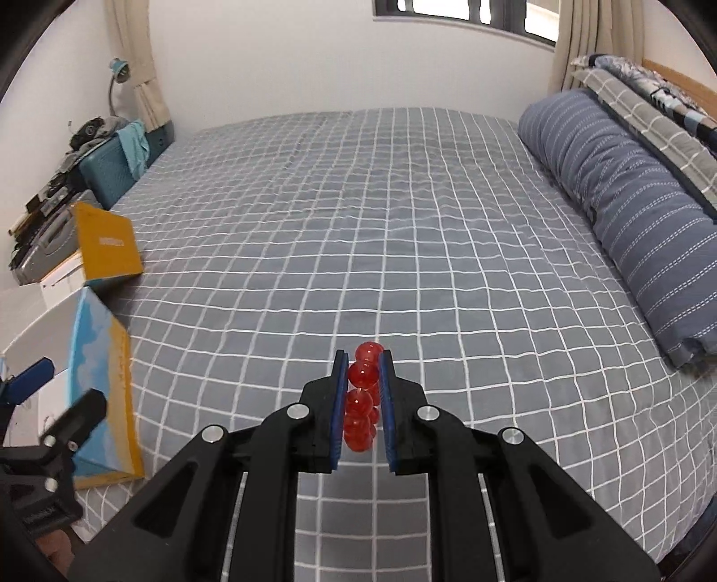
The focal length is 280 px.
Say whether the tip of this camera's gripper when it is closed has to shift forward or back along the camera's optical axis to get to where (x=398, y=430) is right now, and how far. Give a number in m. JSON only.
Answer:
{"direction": "back", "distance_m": 0.060}

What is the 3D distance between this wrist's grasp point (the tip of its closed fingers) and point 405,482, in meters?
0.157

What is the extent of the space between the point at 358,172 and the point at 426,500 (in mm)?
644

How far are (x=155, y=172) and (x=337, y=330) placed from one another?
1.050 metres

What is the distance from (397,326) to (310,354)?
106 mm

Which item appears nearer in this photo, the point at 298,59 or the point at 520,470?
the point at 520,470

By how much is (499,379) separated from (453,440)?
0.243 m

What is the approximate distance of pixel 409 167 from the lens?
63.0 centimetres

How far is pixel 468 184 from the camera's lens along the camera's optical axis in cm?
57.6

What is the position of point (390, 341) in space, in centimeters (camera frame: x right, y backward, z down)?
(2.7, -30.8, 5.6)

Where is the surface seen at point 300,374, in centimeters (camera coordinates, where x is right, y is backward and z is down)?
(-6.9, -27.9, 8.9)

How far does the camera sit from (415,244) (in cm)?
43.3

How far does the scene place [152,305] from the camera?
349mm

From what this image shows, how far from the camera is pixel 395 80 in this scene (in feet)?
2.550

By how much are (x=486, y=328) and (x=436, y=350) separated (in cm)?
7.3

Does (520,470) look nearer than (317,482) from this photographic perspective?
Yes

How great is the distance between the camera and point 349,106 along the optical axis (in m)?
0.865

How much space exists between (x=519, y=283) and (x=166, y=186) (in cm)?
100.9

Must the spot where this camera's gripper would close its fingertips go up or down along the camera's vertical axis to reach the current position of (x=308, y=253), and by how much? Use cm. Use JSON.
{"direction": "up", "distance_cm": 9.6}

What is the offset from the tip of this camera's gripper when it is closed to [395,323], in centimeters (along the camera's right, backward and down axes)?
(3.3, -19.7, 0.1)

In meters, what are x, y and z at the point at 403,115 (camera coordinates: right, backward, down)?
(0.129, -0.795, -0.600)

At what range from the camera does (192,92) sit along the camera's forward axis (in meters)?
0.771

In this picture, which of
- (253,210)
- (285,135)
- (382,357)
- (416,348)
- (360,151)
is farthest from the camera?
(285,135)

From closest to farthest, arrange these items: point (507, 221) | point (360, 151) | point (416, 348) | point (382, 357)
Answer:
1. point (382, 357)
2. point (416, 348)
3. point (507, 221)
4. point (360, 151)

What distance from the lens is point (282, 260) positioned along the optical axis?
41.4 centimetres

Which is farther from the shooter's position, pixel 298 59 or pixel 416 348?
pixel 298 59

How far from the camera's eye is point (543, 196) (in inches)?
21.61
